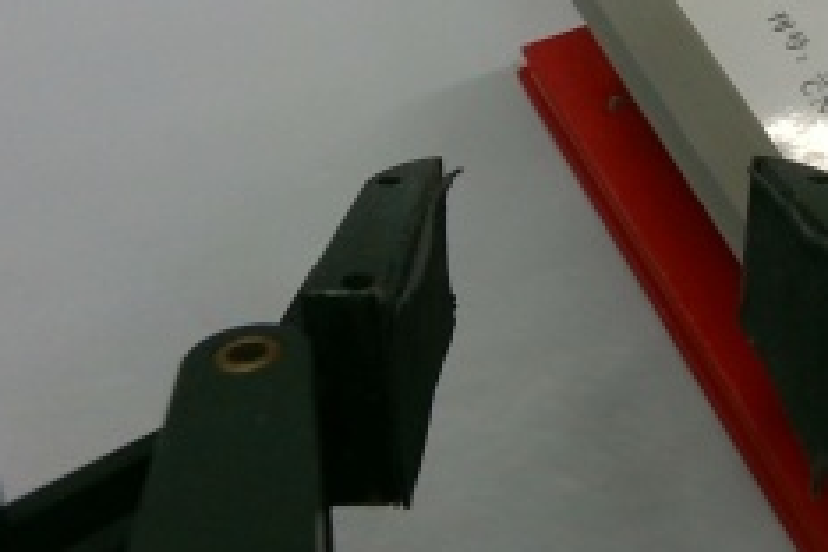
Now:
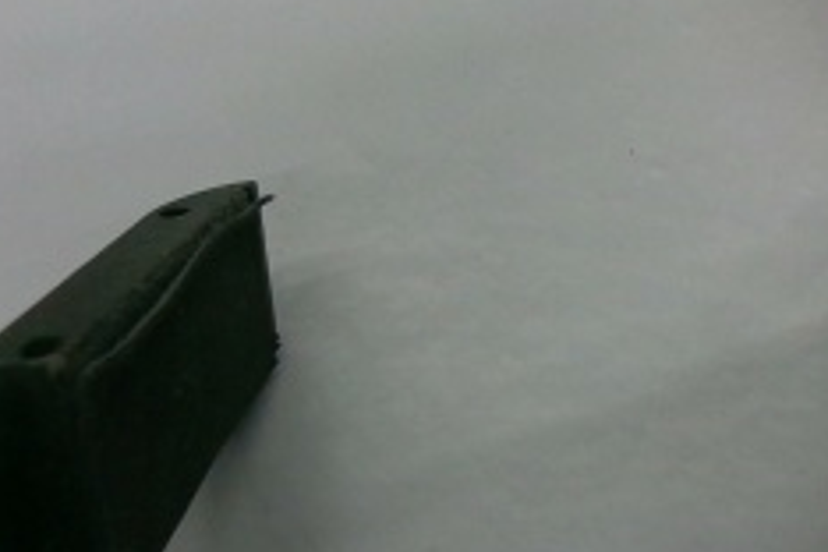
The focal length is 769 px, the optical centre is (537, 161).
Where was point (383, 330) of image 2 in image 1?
hidden
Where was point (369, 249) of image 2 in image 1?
hidden
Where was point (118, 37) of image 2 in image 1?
[28, 235]
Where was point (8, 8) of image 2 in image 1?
out of view
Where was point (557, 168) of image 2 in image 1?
hidden
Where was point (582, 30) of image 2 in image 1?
hidden
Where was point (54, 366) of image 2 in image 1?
on the gripper
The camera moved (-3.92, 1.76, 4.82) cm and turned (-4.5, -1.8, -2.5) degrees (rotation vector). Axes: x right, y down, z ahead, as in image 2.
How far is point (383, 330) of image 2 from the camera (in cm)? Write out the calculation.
Same point in image 1: hidden, so can't triangulate
Depth ~ 10.0 cm
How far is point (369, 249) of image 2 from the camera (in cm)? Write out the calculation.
Same point in image 1: hidden, so can't triangulate
Depth ~ 10.5 cm
